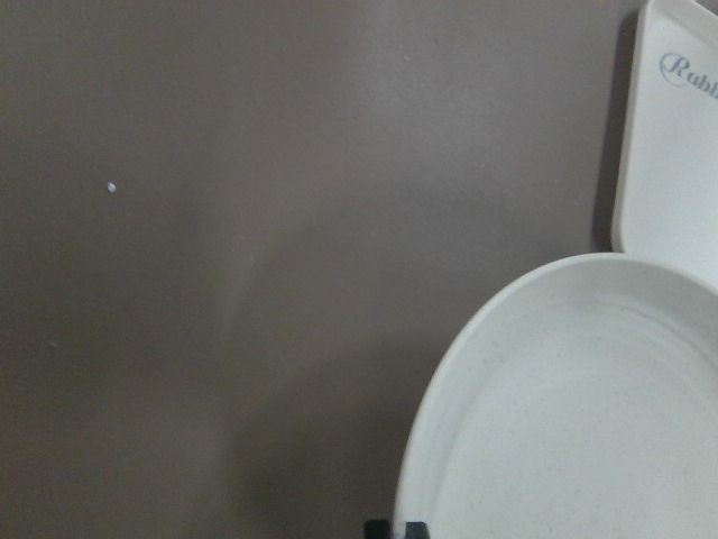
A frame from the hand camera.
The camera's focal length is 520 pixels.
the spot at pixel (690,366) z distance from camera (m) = 0.219
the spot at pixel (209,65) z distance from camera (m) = 0.206
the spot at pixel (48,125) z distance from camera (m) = 0.180
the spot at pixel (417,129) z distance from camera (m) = 0.234
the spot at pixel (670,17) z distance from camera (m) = 0.314
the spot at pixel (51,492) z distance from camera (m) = 0.158
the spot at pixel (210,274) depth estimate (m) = 0.188
